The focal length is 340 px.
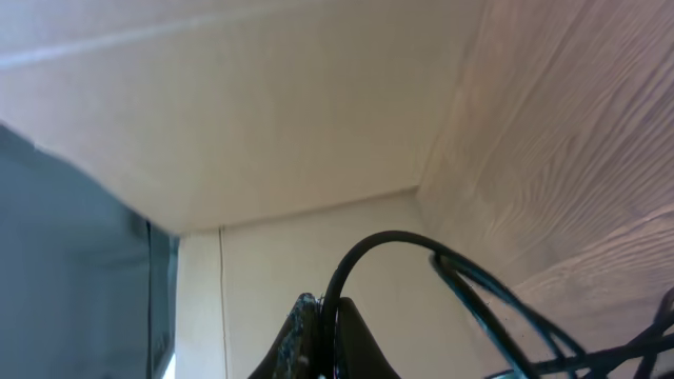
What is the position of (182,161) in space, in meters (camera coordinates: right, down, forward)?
(-0.315, -0.054, 0.710)

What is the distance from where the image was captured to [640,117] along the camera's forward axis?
0.334m

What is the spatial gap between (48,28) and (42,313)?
2687mm

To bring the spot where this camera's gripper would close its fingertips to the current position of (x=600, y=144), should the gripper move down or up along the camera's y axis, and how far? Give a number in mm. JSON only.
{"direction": "up", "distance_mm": 84}

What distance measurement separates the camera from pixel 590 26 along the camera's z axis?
14.21 inches

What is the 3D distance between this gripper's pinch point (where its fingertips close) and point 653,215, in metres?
0.411

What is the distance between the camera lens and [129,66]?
47.4cm

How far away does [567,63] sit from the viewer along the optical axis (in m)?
0.401

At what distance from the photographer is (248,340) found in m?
0.975

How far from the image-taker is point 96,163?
655mm

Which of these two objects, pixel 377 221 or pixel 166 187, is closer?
pixel 166 187

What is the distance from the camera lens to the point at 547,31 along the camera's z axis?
1.371 feet

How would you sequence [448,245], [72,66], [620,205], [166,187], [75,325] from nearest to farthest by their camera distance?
[620,205] < [72,66] < [166,187] < [448,245] < [75,325]

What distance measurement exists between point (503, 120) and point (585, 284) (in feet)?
0.869

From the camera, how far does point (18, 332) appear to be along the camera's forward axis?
213.1cm

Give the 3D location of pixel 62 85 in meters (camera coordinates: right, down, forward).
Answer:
(-0.383, -0.144, 0.478)

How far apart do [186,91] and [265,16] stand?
181 mm

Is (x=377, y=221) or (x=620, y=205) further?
(x=377, y=221)

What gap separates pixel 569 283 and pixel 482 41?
39.4 centimetres

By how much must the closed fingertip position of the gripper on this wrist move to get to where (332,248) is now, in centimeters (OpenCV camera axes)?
(-0.6, 15.9, 98.6)

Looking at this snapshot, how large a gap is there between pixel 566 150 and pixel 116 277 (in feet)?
11.156

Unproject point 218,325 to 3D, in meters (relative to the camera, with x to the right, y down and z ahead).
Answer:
(-0.340, 0.406, 1.001)

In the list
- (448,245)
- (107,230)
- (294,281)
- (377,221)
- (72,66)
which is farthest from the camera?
(107,230)

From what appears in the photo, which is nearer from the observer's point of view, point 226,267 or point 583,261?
point 583,261

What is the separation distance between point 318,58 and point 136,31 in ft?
0.832

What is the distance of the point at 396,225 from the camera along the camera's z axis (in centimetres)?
110.1

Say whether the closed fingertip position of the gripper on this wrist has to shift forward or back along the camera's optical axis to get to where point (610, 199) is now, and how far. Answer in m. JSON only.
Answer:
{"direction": "forward", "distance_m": 0.296}
